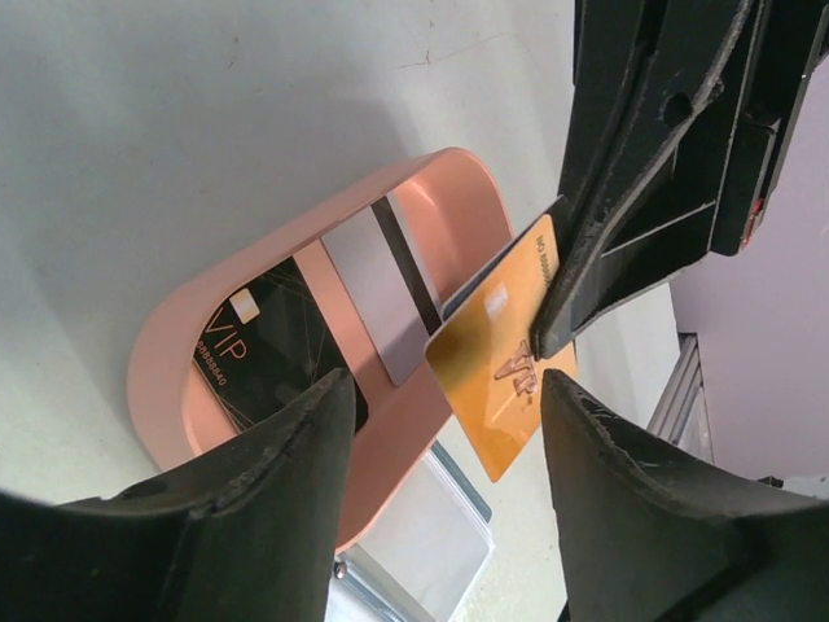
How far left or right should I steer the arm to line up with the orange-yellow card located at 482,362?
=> Right: 0.4 inches
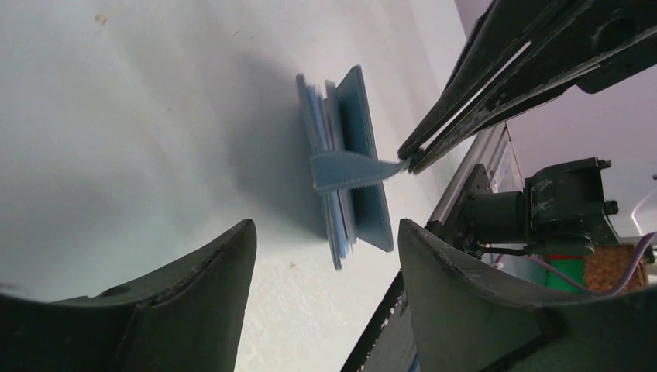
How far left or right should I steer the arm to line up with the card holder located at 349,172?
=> Right: 0.4 inches
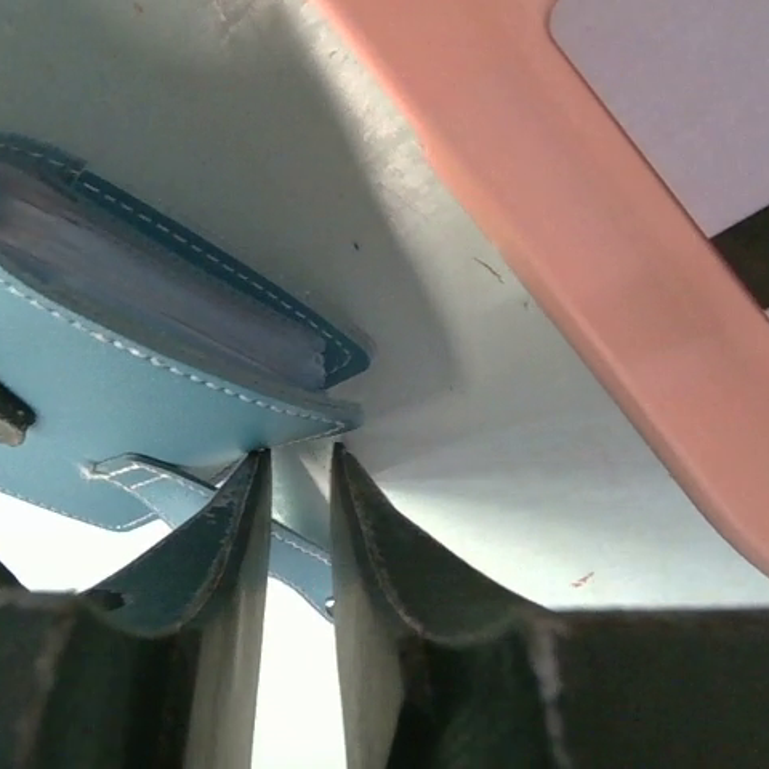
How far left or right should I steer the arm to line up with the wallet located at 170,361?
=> Left: 0.8 inches
